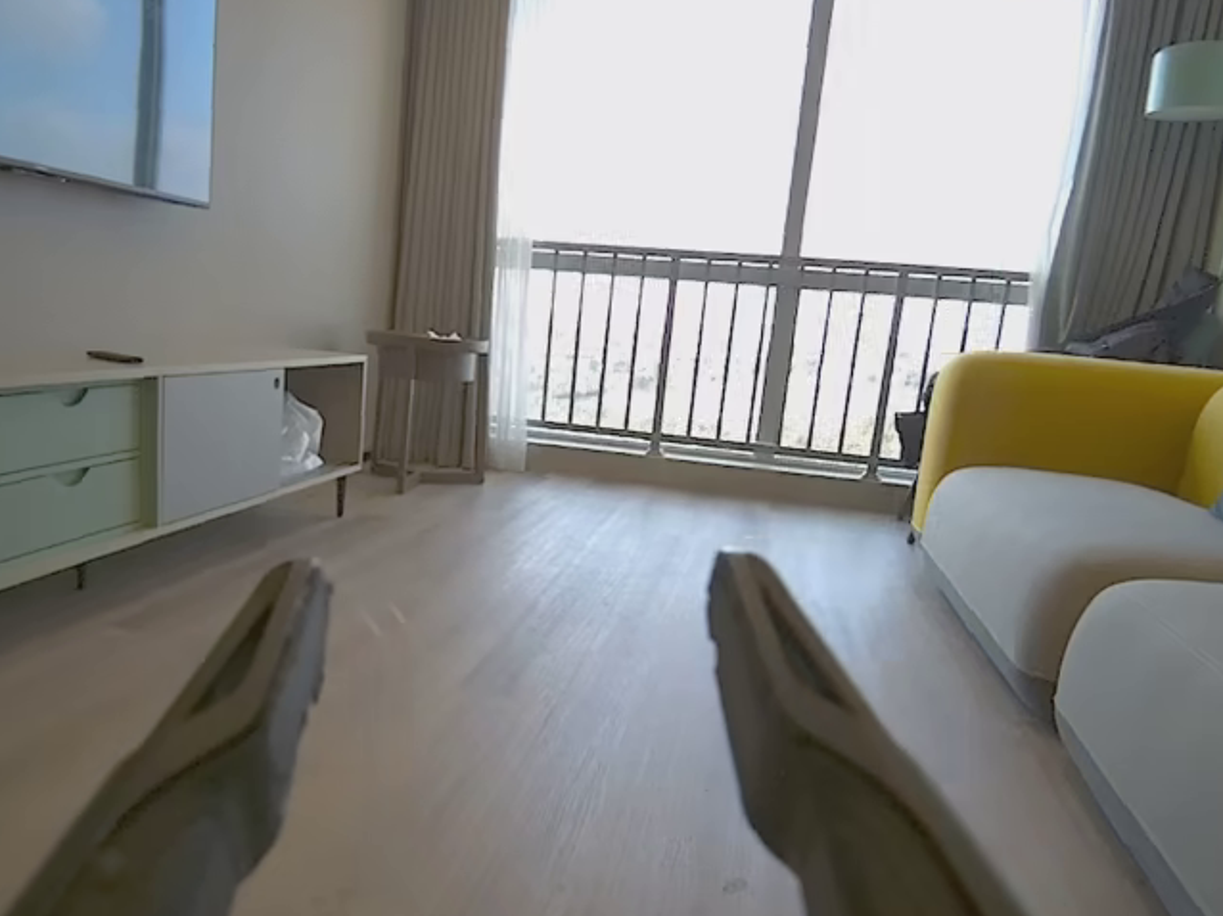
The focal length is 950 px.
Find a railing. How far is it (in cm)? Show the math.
Pixel: (669, 328)
Opposite edges: (769, 456), (781, 257)
Size in the image = √((781 - 769)² + (456 - 257)²) = 199 px
Real size ≈ 74.4 cm
Distance = focal length · real size / size in the image = 950 · 74.4 / 199 = 355.2 cm
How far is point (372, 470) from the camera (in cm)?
338.5
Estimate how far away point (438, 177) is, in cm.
363.4
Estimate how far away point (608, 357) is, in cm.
373.8
